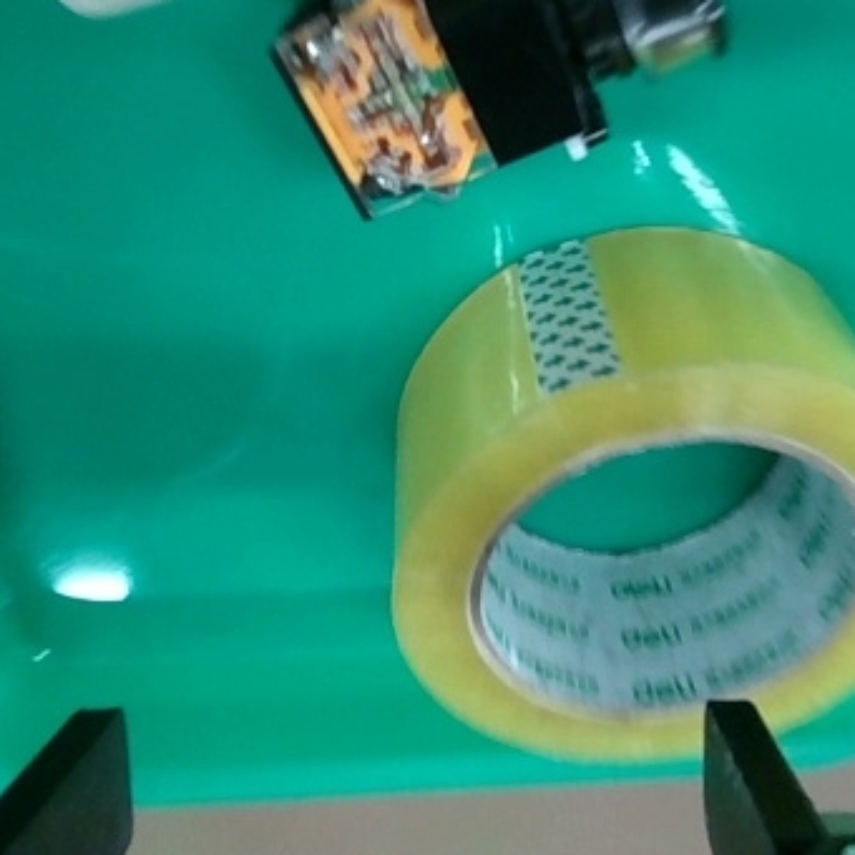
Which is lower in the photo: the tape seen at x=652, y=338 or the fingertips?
the fingertips

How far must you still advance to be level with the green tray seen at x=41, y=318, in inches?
1.6 in

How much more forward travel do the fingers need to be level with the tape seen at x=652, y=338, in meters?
0.014 m

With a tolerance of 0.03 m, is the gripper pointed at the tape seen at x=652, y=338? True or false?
false

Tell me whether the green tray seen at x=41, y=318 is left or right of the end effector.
left

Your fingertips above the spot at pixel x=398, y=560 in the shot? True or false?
false

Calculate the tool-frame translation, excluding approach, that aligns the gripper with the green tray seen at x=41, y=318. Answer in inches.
left: 3.2 in; up: 2.6 in

